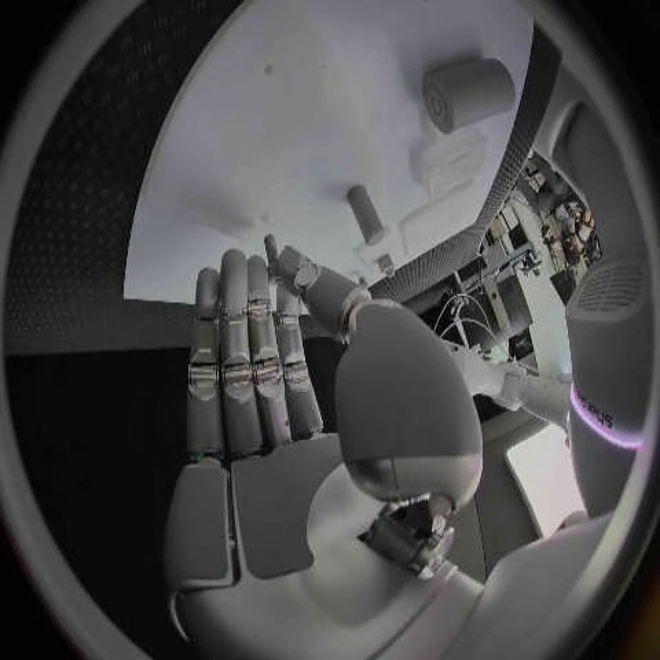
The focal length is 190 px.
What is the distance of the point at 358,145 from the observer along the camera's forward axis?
10.1 cm

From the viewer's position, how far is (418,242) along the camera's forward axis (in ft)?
0.90

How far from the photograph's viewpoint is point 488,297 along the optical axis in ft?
3.17

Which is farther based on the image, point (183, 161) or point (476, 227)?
point (476, 227)

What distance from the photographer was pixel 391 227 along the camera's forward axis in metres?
0.21

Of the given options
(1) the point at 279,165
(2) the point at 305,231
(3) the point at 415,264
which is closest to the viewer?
(1) the point at 279,165

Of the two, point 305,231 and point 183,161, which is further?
point 305,231

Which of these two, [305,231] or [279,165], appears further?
[305,231]

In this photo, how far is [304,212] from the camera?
0.14 meters

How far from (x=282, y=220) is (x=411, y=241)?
0.21 metres

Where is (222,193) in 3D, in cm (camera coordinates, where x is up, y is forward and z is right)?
(6.6, 9.0, -6.3)

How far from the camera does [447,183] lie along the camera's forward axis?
155 millimetres

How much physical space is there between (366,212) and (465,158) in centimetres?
13.6

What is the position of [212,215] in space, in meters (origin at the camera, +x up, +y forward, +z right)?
(0.060, 0.099, -0.074)

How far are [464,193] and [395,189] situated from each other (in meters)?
0.12

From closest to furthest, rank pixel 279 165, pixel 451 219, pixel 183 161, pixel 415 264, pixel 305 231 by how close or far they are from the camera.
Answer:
pixel 183 161, pixel 279 165, pixel 305 231, pixel 451 219, pixel 415 264

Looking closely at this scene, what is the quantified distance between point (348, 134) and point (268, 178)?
0.06 metres

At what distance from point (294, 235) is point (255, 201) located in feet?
0.18

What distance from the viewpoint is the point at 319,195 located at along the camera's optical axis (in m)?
0.13

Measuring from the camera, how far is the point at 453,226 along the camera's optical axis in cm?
25.9

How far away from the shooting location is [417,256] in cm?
33.5

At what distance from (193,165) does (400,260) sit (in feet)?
1.09

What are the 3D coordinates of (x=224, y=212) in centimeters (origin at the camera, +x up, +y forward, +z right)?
(6.2, 10.3, -6.7)
